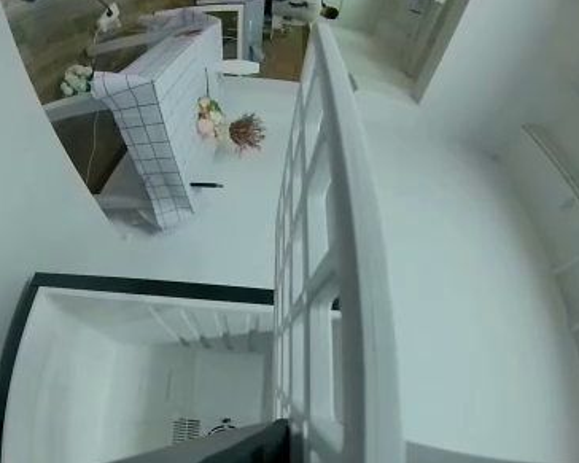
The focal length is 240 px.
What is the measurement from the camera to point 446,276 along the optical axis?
100.5 centimetres

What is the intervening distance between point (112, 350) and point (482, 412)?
1.248 meters

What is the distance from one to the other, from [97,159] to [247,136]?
1059 millimetres

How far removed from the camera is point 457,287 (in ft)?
3.199

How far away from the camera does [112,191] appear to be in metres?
1.319

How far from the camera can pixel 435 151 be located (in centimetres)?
173.1

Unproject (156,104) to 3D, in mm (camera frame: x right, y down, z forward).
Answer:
(-395, -408, 693)

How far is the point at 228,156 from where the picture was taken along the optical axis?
1.471 meters

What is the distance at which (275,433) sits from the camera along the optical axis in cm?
7.7

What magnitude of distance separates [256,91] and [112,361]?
6.732 feet

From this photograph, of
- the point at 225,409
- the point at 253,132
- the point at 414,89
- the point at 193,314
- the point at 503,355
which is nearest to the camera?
the point at 193,314

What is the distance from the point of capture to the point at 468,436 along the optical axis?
55.4cm

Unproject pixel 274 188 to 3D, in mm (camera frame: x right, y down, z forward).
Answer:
(-81, -234, 1345)

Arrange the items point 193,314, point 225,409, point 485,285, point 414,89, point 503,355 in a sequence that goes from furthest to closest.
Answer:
point 414,89 → point 485,285 → point 503,355 → point 225,409 → point 193,314

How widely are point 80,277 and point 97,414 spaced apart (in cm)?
28.1

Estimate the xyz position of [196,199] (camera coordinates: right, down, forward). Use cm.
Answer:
(-43.3, -16.1, 113.2)

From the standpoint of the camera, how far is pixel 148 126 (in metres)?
0.757

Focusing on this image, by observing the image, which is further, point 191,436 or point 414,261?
point 414,261

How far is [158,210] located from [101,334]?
2.549 ft

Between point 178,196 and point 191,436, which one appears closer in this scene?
point 191,436

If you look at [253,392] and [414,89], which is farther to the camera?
[414,89]

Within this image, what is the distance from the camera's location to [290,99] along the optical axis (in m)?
1.881

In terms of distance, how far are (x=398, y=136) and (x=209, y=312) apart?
6.331 ft
